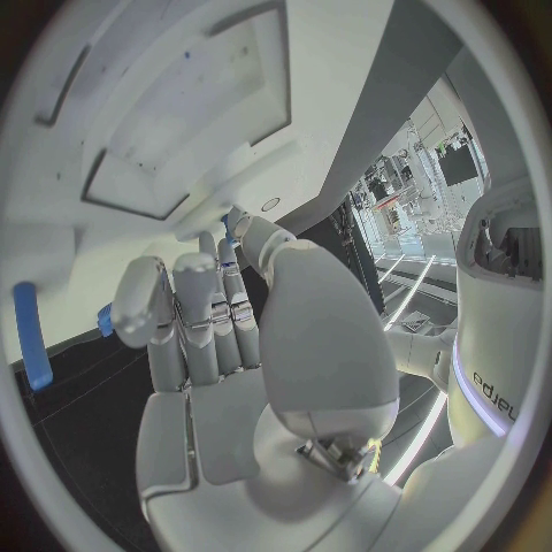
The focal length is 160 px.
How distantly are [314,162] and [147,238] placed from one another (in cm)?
15.5

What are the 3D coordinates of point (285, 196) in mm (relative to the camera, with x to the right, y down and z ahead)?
(18, -75, 172)

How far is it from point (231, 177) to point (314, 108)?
63 mm

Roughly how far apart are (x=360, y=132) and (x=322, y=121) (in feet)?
0.241

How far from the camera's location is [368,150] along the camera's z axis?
0.163 meters

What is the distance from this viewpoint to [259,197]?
13.8 cm

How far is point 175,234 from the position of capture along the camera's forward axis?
109 millimetres

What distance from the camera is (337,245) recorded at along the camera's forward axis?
662mm

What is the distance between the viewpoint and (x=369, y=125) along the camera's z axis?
11.0 centimetres

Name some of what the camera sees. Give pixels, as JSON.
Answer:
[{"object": "blue peg", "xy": [32, 335]}]

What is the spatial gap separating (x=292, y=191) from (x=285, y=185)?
0.088 ft

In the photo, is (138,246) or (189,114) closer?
(189,114)

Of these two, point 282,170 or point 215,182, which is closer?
point 215,182

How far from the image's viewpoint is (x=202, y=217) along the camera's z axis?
0.375 feet

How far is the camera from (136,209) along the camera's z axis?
44mm

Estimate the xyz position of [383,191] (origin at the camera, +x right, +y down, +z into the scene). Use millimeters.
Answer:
(2180, -1304, 2343)

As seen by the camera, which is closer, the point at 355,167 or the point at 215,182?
the point at 215,182

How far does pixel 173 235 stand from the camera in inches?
4.29
